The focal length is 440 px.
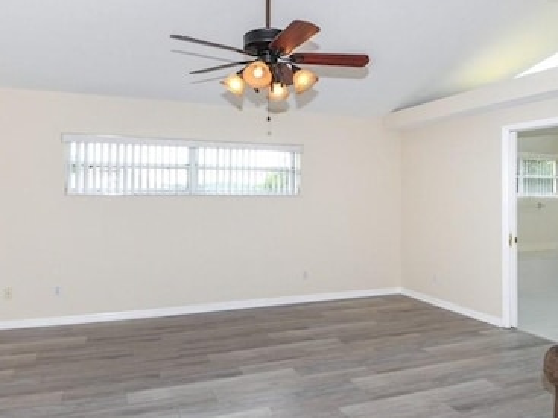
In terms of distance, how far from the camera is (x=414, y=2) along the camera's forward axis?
401 centimetres

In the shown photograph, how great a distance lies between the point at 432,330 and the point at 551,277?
358 centimetres

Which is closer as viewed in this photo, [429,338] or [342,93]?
[429,338]

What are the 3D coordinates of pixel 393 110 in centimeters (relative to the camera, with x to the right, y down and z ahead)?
(167, -144, 632)

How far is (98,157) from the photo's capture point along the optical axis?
17.8 ft

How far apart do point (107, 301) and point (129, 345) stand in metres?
1.10

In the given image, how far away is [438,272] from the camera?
5.94m

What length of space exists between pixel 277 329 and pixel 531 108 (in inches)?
142

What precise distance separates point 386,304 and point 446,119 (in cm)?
259

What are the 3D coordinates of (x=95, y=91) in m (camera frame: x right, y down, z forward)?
(-2.12, -1.37, 5.24)

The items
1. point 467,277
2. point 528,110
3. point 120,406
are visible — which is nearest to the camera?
point 120,406

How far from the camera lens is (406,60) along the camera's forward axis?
4.98 meters

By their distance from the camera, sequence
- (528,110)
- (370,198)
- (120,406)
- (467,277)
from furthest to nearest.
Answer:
(370,198) > (467,277) > (528,110) > (120,406)

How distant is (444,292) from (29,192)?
205 inches

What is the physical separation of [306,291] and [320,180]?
62.2 inches

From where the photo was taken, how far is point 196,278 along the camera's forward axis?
5.76m

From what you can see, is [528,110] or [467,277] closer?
[528,110]

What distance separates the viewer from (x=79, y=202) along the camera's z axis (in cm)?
532

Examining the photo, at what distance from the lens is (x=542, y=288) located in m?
6.85

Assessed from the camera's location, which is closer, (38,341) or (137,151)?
(38,341)

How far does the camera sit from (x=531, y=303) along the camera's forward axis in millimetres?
5942

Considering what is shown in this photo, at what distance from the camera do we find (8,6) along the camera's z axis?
12.4 ft

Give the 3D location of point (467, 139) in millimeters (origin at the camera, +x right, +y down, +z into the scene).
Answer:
(2357, -877, 5374)
